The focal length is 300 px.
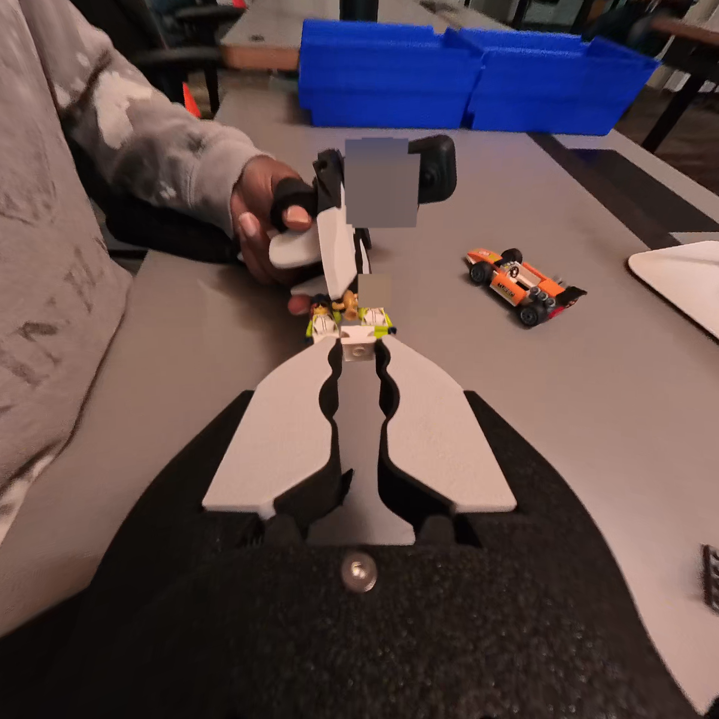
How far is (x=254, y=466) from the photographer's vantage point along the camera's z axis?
0.233 feet

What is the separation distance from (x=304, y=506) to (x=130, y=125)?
1.274ft

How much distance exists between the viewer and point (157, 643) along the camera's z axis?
0.042 metres

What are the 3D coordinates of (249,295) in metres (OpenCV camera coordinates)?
(-0.101, -0.059, 0.277)

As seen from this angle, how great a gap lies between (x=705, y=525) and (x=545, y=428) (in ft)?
0.319

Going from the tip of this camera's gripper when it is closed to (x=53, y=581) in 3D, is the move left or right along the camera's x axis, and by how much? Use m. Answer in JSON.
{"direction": "left", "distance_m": 0.152}

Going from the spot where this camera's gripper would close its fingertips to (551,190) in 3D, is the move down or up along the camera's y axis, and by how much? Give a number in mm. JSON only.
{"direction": "up", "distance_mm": 232}

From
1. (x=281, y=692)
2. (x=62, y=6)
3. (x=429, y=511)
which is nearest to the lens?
(x=281, y=692)

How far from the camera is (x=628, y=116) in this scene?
3.030 m

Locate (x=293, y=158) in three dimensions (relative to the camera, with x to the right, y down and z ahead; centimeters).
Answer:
(-9.7, -29.7, 44.7)

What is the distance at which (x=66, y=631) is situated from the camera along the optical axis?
12.7 centimetres

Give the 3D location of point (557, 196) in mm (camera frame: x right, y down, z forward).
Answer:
(275, -228, 420)

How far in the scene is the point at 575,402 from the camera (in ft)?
0.743

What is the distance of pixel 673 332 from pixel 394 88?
1.708 feet

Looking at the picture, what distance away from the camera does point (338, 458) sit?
0.077 metres

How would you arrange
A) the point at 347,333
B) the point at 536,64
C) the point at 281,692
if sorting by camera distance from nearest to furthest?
the point at 281,692 < the point at 347,333 < the point at 536,64

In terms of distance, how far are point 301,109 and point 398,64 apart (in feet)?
0.662

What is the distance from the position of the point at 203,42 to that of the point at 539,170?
1.193 m

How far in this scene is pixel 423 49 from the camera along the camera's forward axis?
1.469ft

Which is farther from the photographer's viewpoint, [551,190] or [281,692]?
[551,190]

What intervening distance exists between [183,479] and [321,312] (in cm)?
12.4

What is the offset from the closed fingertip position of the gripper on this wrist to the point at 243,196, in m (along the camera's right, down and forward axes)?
(-0.096, -0.127, 0.107)

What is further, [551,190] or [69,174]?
[551,190]

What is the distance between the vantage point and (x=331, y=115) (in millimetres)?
514

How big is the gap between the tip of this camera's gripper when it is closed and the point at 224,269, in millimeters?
217

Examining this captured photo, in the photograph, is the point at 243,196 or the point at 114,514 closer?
the point at 114,514

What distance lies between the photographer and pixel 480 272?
0.290 metres
